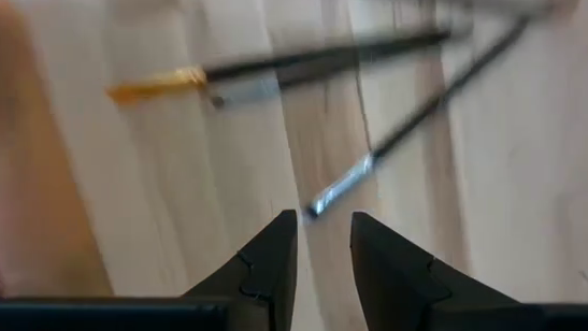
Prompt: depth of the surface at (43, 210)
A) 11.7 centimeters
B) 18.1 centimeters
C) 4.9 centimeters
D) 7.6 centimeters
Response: B

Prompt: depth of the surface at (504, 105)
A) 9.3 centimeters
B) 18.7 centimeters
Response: B

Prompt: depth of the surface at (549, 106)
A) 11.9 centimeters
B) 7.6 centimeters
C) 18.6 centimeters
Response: C

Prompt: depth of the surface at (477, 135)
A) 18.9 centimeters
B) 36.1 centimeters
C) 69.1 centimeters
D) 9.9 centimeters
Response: A

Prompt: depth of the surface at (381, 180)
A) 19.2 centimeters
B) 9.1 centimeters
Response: A

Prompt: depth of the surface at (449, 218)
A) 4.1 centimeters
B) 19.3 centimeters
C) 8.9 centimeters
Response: B

